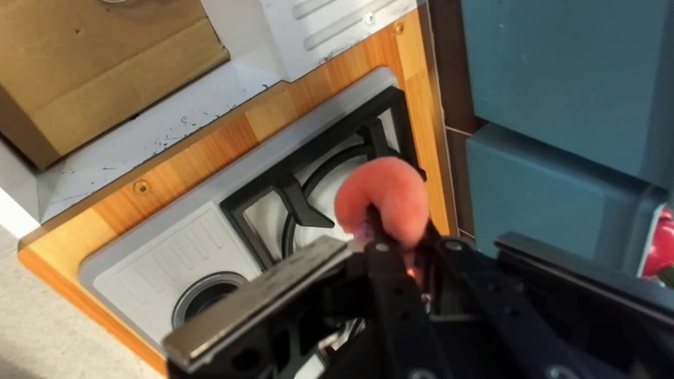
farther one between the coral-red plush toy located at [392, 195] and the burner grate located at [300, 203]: the burner grate
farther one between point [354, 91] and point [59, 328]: point [59, 328]
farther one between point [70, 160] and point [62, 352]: point [62, 352]
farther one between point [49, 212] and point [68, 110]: point [68, 110]
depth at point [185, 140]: 204 mm
